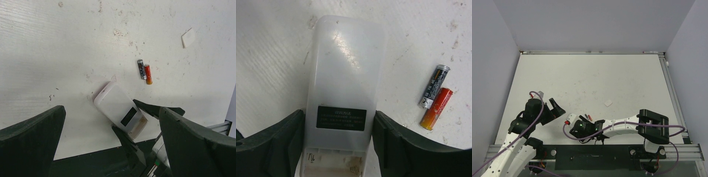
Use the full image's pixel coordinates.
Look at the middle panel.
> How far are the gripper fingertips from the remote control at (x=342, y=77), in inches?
Approximately 1.6 inches.
